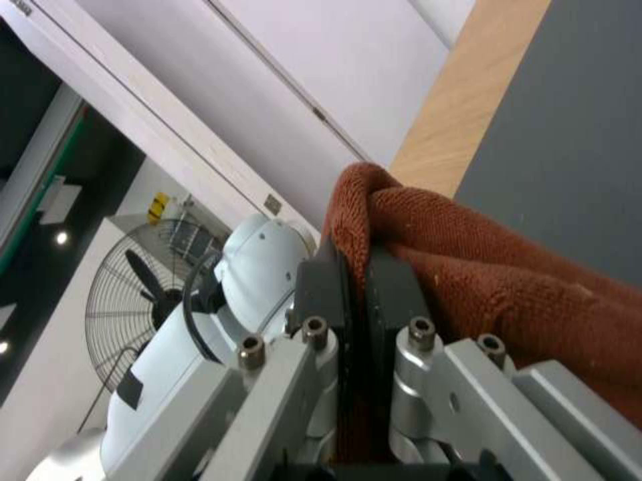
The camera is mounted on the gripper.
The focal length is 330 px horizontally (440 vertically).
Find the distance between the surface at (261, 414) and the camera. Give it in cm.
6.7cm
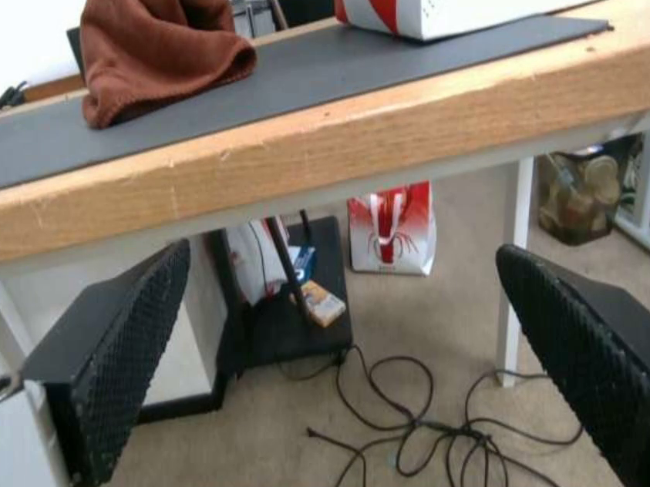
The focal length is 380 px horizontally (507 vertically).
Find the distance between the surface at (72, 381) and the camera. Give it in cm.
6.9cm
